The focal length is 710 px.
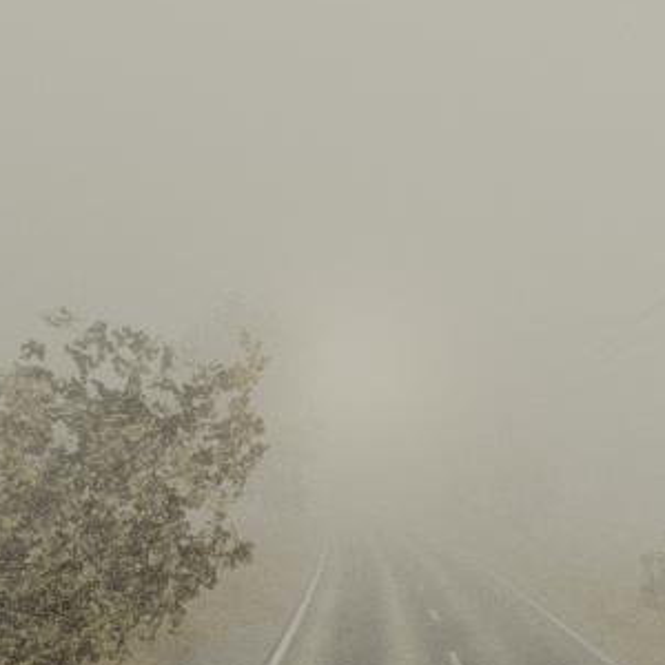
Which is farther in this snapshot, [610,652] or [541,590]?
[541,590]

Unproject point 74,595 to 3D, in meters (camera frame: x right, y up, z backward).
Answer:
(-3.51, -3.75, -10.64)

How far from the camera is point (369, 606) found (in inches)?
799

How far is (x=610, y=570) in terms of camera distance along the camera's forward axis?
1246 inches

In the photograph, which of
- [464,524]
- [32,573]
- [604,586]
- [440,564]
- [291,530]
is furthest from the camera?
[464,524]

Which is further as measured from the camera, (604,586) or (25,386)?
(604,586)

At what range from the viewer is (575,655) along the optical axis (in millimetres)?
15401

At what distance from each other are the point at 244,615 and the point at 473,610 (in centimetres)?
642

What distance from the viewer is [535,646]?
52.5 ft

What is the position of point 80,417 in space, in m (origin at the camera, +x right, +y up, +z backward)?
(-3.84, -1.40, -11.98)

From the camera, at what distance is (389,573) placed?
27.4 meters

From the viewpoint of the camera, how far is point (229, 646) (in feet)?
53.3

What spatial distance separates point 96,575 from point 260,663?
6.29 m

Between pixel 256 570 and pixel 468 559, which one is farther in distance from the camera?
pixel 468 559

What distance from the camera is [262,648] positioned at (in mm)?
16035

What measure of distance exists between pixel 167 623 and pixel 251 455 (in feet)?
24.4

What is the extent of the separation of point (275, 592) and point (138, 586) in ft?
45.0

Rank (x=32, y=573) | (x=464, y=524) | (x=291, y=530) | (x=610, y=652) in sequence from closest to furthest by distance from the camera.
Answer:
(x=32, y=573) → (x=610, y=652) → (x=291, y=530) → (x=464, y=524)

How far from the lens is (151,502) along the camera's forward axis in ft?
32.6

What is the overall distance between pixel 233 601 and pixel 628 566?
2282 cm

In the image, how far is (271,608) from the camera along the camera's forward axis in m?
20.5
